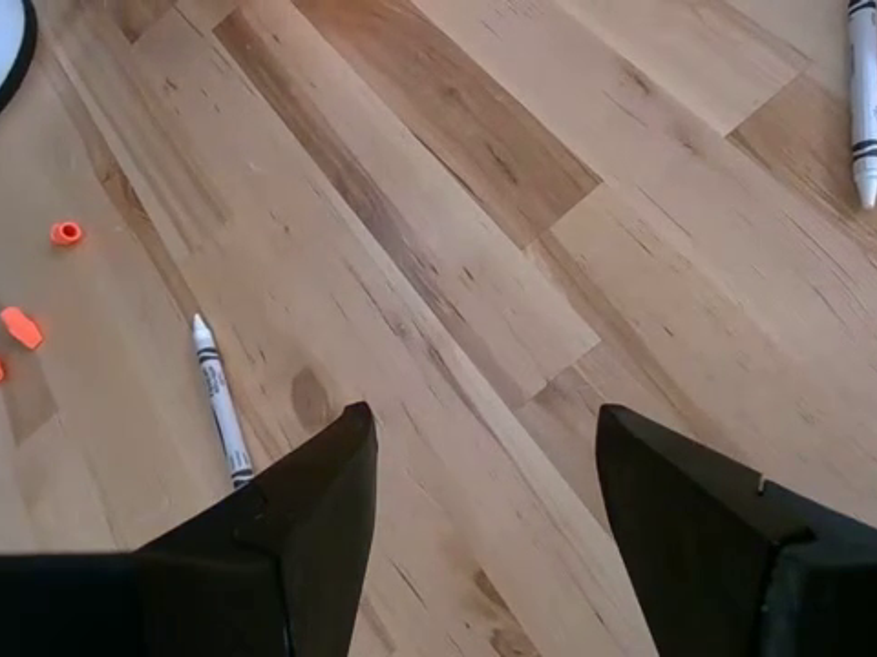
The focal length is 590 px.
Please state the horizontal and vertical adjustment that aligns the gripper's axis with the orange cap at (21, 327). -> left 23.8 centimetres and down 5.5 centimetres
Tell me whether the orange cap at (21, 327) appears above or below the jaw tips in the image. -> above
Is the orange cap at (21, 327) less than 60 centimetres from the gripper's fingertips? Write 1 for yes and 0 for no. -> 1
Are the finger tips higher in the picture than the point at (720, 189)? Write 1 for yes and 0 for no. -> 0
